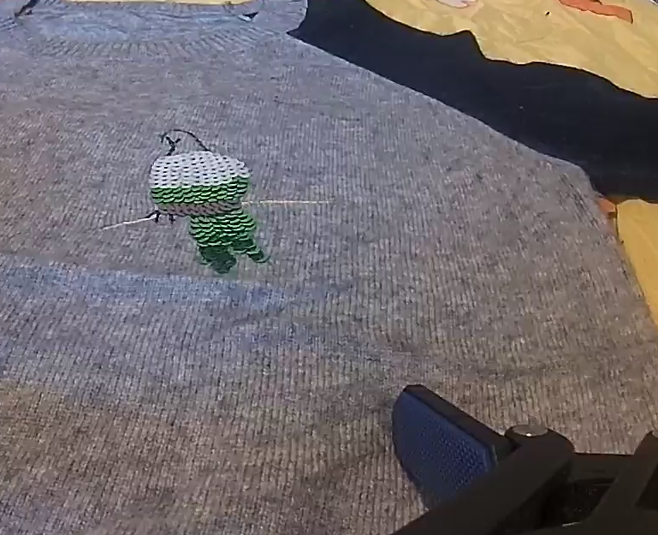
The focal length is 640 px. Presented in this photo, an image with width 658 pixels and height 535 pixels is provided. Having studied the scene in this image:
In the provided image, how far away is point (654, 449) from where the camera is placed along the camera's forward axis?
87mm

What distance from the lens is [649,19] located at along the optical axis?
1.576 ft

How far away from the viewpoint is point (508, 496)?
3.08 inches

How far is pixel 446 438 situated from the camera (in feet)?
0.35
